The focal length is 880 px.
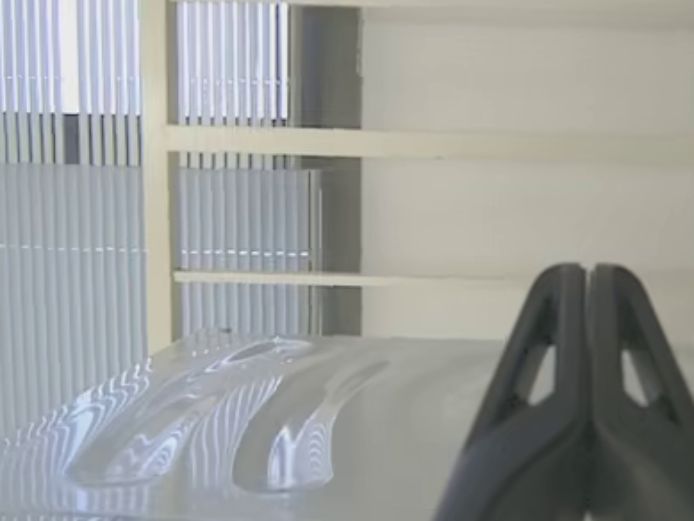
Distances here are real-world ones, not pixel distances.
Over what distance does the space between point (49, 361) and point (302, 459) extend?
102.4cm

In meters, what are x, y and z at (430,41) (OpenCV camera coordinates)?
(0.106, -0.286, 1.146)

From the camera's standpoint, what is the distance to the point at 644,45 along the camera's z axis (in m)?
1.081

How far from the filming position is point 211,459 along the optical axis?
20.95 inches

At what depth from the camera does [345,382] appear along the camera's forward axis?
626mm

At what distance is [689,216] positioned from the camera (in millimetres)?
1110

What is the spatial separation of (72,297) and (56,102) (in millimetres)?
284

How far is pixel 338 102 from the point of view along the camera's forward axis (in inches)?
47.03

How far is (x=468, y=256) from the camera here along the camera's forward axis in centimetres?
119.2

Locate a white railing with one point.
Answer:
(455, 8)

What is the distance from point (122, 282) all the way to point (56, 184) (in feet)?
0.558

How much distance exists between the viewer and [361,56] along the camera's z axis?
1.178 m

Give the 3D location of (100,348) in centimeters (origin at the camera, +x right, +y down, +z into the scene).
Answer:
(-34.8, 12.2, 143.3)

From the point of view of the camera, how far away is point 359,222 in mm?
1205

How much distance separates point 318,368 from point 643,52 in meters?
0.675
